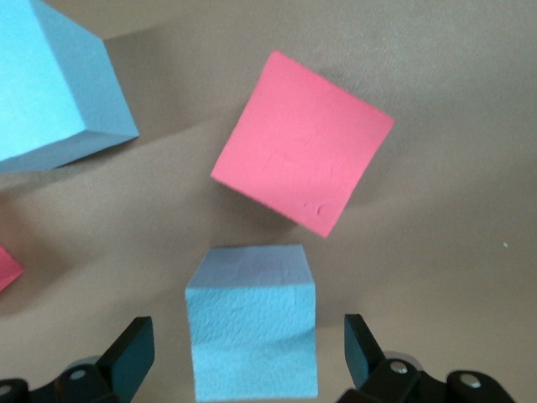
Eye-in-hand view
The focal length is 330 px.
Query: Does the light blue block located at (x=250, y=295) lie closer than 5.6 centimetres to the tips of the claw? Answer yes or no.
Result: yes
